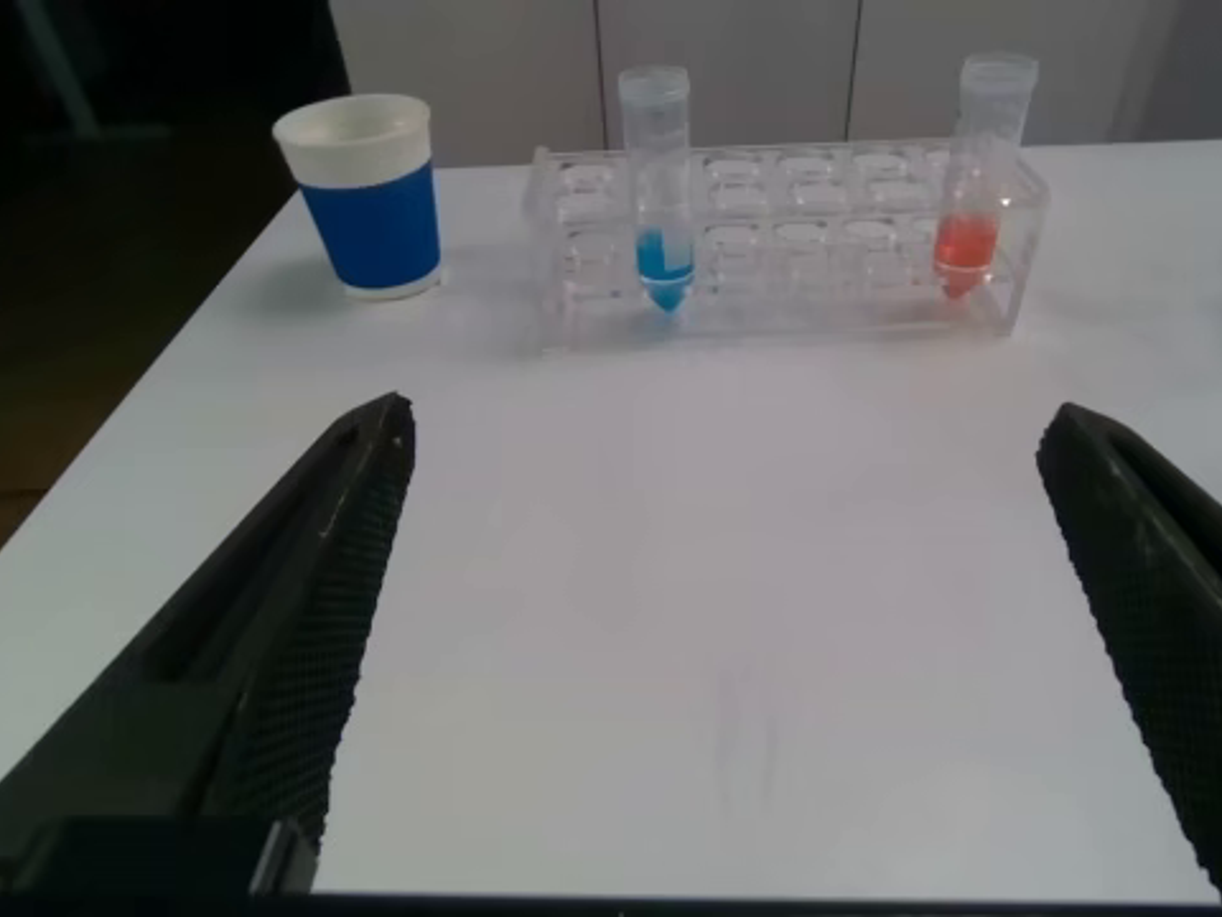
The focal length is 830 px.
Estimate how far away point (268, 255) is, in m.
0.513
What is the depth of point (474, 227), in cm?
53.1
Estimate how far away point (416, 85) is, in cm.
113.4
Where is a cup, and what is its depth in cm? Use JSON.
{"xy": [362, 187], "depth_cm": 41.4}
